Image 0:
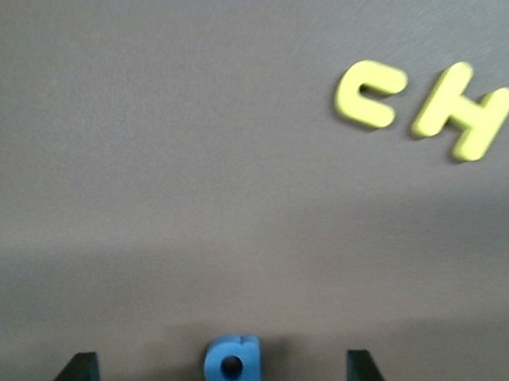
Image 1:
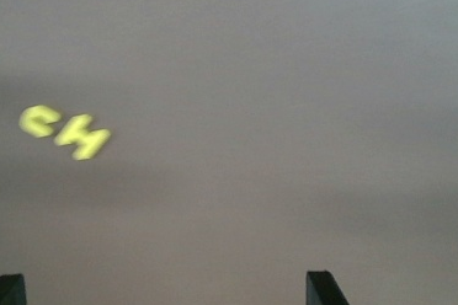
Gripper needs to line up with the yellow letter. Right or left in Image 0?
right
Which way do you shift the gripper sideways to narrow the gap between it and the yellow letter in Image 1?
left
